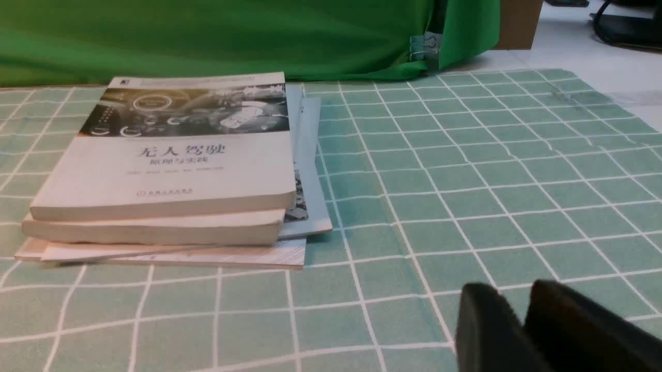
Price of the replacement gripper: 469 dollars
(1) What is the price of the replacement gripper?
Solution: 469 dollars
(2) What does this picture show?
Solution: A stack of books and papers sits on the left of a green surface with a pale grid of lines, with green fabric behind it and dark gripper fingers at the lower right.
(3) Estimate the distance from the camera to the point at <414, 133>. Measure in centimetres. No need to be exact. Reply in plain English.
Solution: It's about 46 cm away.
(4) If I'm looking through this camera, how far away is the books @ <165, 171> in centimetres? No need to be exact. Reply in plain English.
Solution: I'd say 33 cm.
(5) Can you tell if the point at <440, 319> is closer to the camera than the point at <345, 28>? Return a boolean.
Solution: true
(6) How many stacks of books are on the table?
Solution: One stack
